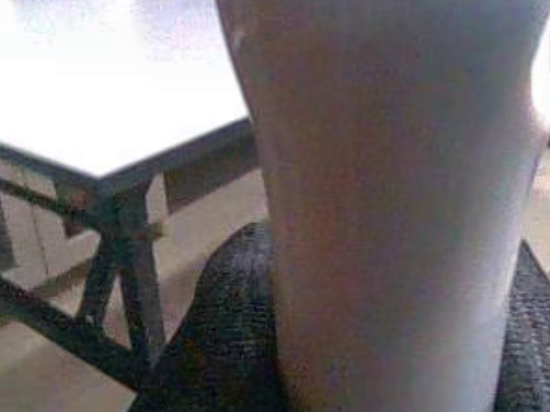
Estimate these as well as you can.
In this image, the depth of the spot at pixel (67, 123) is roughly 56.4 cm.
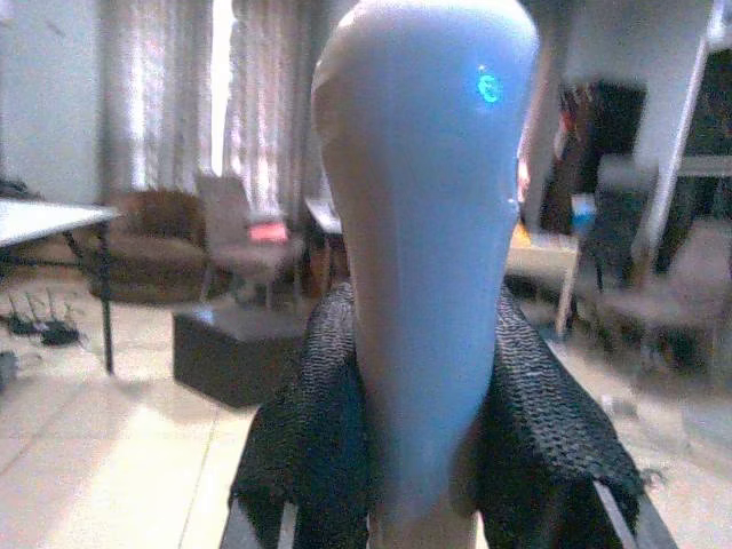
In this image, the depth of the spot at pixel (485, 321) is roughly 6.0 cm.
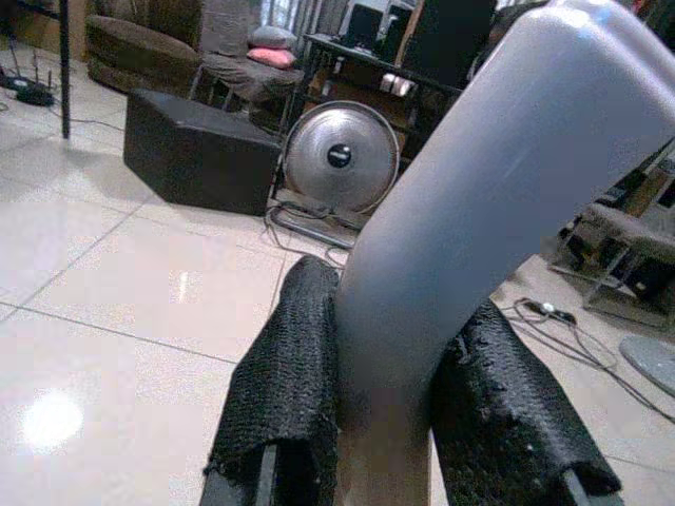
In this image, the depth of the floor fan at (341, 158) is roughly 146.1 cm.
